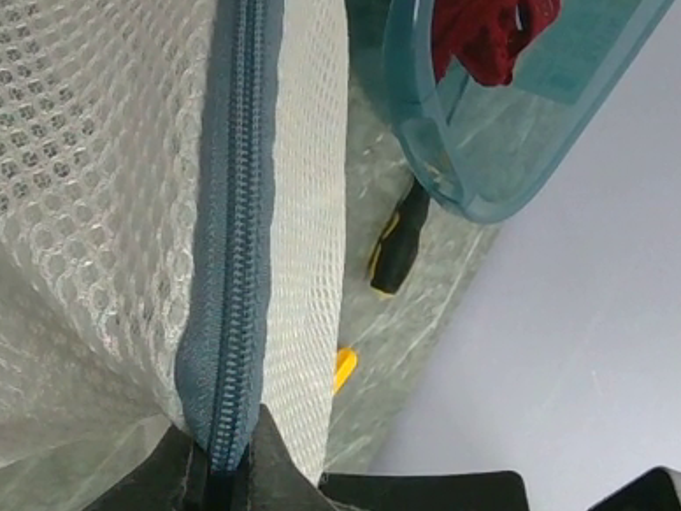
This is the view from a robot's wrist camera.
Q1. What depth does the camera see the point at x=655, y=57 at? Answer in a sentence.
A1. The depth of the point at x=655, y=57 is 784 millimeters.

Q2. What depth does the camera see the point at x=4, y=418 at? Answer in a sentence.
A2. The depth of the point at x=4, y=418 is 122 millimeters.

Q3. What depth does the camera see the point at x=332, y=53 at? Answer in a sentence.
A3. The depth of the point at x=332, y=53 is 213 millimeters.

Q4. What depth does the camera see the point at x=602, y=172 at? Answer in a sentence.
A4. The depth of the point at x=602, y=172 is 782 millimeters.

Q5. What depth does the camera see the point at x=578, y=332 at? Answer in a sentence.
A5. The depth of the point at x=578, y=332 is 759 millimeters.

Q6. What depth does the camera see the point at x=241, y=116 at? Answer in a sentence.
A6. The depth of the point at x=241, y=116 is 104 millimeters.

